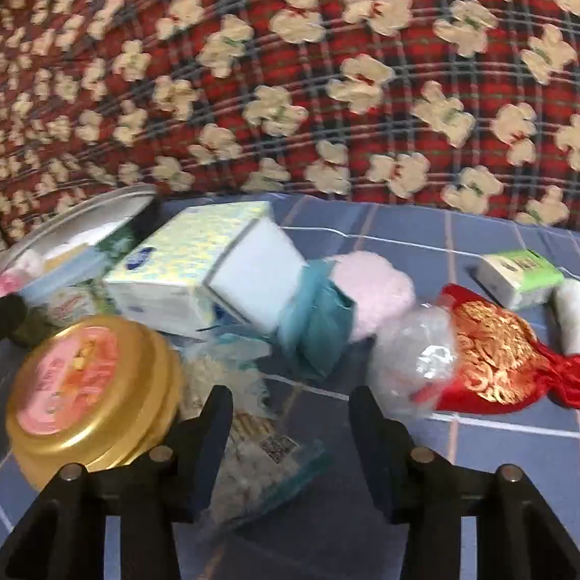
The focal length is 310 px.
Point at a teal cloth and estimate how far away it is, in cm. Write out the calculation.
Location: (315, 328)
Edge pixels: (287, 306), (350, 335)
Size in the image = √((350 − 287)² + (335 − 306)²) = 69 px
True size ≈ 3.7 cm
Distance = focal length × true size / size in the image = 310 × 3.7 / 69 = 16.6 cm
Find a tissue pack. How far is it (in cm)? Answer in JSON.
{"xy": [240, 282], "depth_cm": 18.1}
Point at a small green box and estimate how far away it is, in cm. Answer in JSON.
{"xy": [522, 280], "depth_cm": 18.7}
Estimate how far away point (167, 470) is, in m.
0.071
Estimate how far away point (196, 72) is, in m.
0.305
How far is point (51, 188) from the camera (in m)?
0.594
